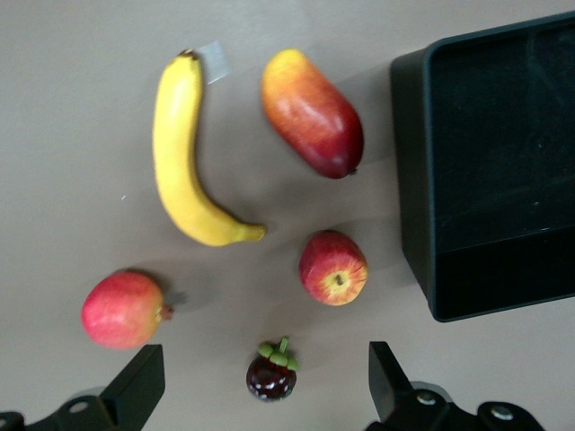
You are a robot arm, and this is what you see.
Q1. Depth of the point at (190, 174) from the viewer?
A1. about 32.4 cm

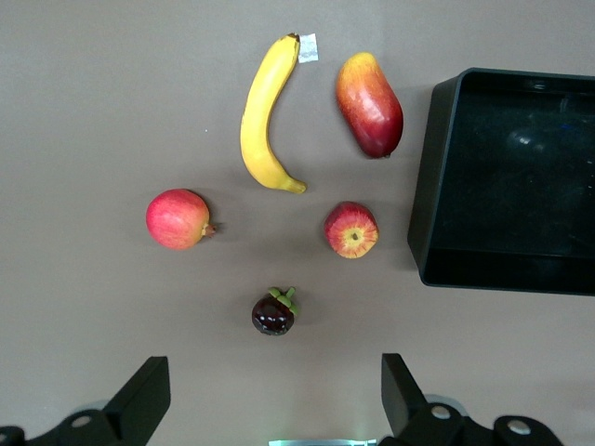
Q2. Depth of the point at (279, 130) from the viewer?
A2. about 46.5 cm

